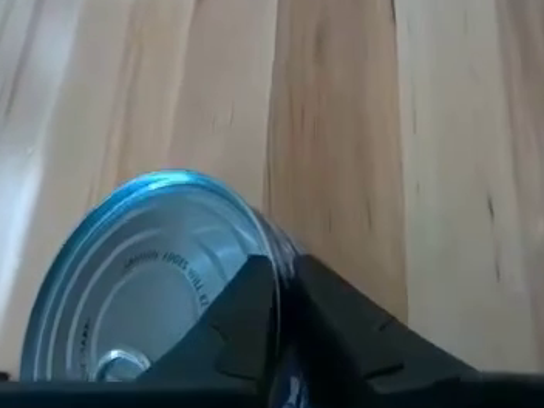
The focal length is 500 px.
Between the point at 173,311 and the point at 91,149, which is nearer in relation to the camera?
the point at 173,311

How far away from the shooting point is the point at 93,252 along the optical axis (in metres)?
0.13

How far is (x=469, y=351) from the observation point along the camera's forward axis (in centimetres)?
10.5

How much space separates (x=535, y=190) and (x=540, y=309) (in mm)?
25

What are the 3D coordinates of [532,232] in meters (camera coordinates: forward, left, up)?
(0.106, -0.053, -0.006)

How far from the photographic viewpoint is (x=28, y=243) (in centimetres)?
19.9

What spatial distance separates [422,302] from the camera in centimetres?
11.3

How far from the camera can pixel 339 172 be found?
134 mm

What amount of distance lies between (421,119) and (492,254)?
3.8 centimetres

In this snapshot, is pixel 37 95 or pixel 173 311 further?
pixel 37 95

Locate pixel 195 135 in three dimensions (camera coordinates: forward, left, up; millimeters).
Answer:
(167, 26, 23)

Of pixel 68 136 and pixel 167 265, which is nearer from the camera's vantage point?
pixel 167 265

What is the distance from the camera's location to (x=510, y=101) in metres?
0.12

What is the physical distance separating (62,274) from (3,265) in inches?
3.60

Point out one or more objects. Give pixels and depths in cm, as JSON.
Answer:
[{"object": "silver-lidded tin", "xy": [150, 277], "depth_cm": 12.0}]

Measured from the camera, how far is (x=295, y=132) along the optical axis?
0.15 meters

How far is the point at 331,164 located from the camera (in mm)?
136
